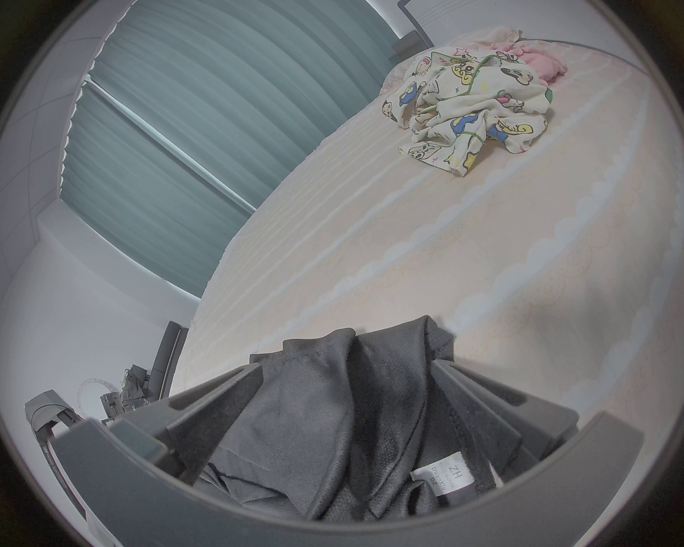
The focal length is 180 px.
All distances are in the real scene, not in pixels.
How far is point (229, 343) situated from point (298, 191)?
1.579 feet

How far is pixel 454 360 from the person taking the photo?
0.091 m

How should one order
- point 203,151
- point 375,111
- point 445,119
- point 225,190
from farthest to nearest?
1. point 225,190
2. point 203,151
3. point 375,111
4. point 445,119

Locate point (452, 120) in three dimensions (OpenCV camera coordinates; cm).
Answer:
(12.1, -16.5, 14.4)

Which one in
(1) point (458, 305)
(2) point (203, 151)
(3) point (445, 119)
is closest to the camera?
(1) point (458, 305)

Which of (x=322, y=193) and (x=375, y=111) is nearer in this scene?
(x=322, y=193)

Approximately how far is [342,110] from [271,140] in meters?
0.570

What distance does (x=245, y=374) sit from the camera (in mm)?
75

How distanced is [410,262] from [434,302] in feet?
0.137

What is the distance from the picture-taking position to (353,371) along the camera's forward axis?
0.117m

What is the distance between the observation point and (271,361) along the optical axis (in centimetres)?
18.2

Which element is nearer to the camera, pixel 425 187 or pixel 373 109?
pixel 425 187

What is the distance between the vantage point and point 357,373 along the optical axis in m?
0.115

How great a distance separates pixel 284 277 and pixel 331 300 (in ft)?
0.440

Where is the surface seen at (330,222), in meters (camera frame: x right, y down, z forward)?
(-0.018, -0.081, 0.283)

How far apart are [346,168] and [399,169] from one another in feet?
0.589

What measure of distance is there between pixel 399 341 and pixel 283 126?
61.24 inches

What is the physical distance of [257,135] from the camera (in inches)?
43.15

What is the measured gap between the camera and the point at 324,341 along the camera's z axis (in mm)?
155

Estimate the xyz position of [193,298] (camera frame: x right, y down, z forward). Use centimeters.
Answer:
(-192.8, 31.6, 199.6)

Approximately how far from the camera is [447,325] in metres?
0.104

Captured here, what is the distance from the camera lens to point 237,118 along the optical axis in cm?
97.3

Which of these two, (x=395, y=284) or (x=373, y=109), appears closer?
(x=395, y=284)
